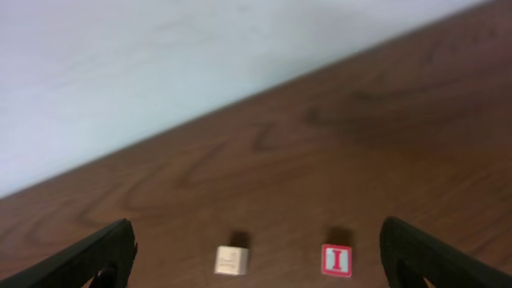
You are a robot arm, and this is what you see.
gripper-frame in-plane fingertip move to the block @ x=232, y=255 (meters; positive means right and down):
-0.027, +0.186
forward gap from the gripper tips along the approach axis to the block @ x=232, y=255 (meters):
0.159
